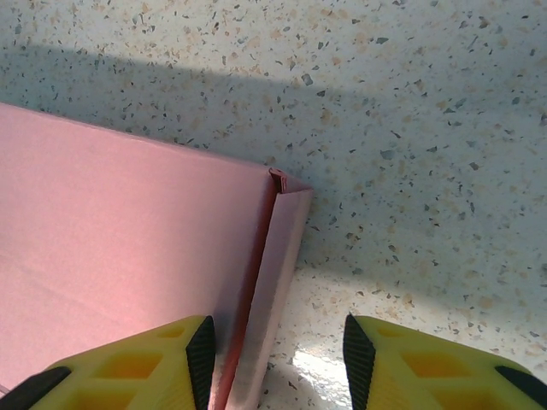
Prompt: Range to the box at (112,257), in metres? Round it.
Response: 0.11

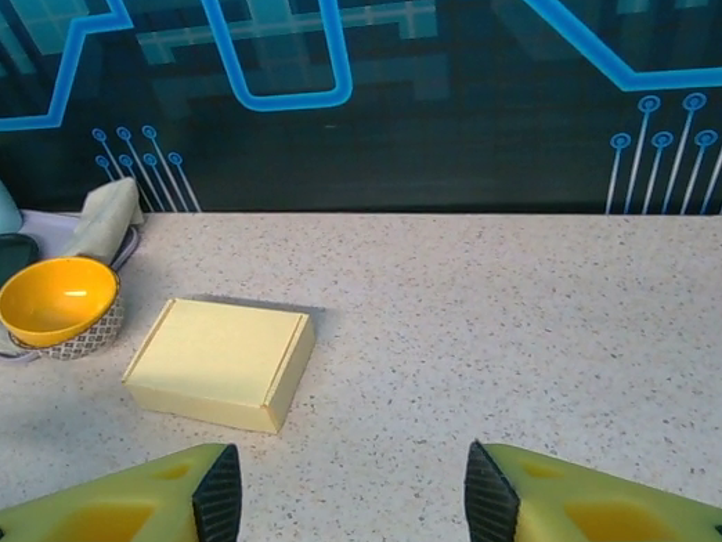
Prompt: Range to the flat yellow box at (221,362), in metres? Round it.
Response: 0.48

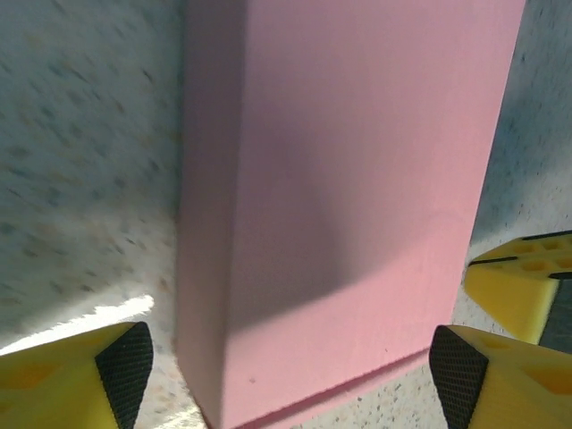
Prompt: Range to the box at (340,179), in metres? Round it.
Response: 0.10

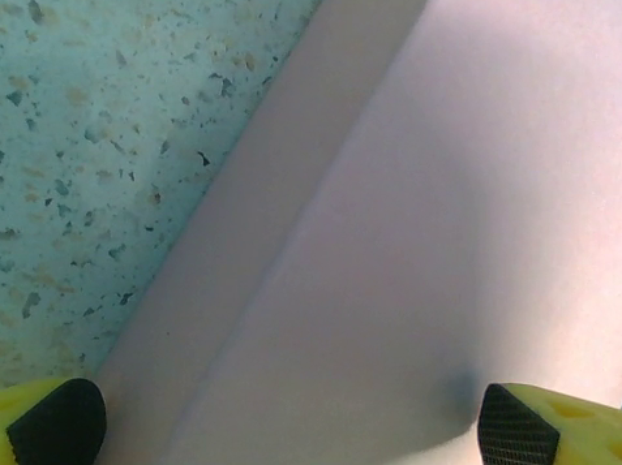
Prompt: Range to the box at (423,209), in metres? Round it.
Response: 0.09

